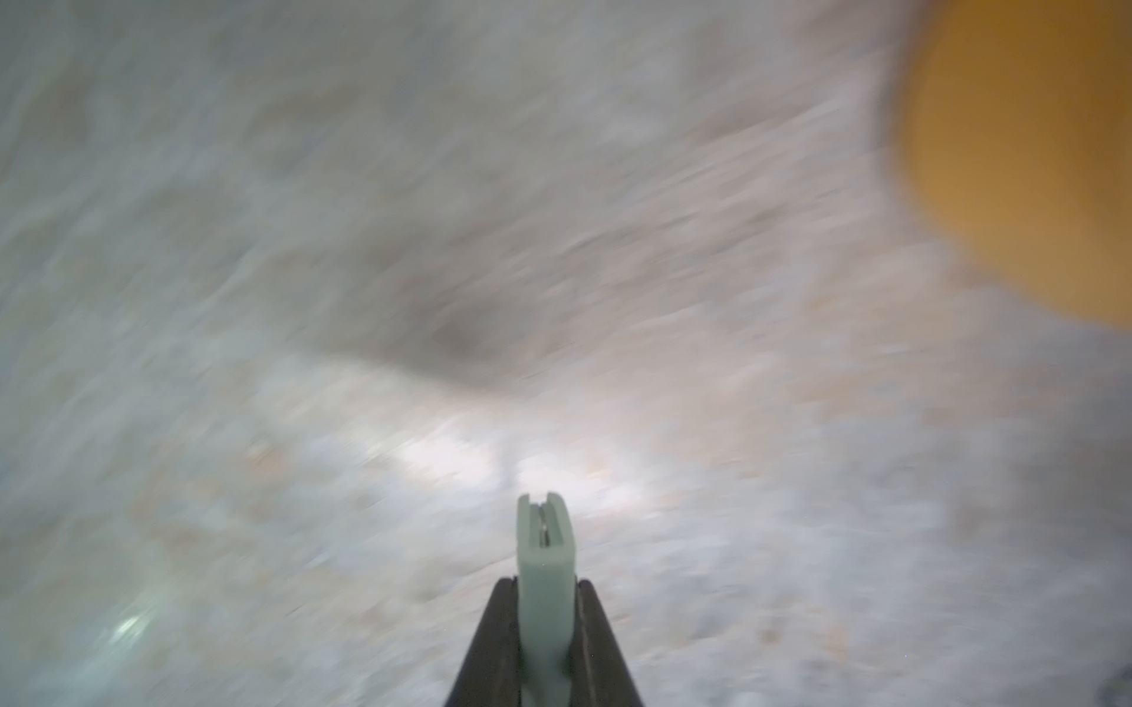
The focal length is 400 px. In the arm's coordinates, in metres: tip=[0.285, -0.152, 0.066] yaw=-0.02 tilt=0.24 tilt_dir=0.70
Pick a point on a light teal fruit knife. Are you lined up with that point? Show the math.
Light teal fruit knife: pixel (545, 551)
Going straight down, the gripper lands at: (527, 473)
Offset right in the picture: about -0.005 m (measured parallel to the ground, though from here the point appears right of the landing spot)
Offset up in the picture: about 0.026 m (measured parallel to the ground, though from here the point appears below the landing spot)
Picture right, in the arm's axes = (cos(yaw), sin(yaw)) = (cos(-0.02), sin(-0.02)) = (1.000, -0.020)
Picture up, in the arm's axes = (-sin(yaw), cos(yaw)) = (0.020, 1.000)
Move = offset right * picture right + offset up * picture up = -0.005 * (1.000, -0.020) + 0.026 * (0.020, 1.000) = (-0.004, 0.026) m
Target = tip + move = (0.285, -0.152) + (-0.004, 0.026) = (0.281, -0.126) m
Distance to move = sqrt((-0.004)^2 + 0.026^2) = 0.026 m
Lined up (within 0.02 m)? 0.026 >= 0.02, so no
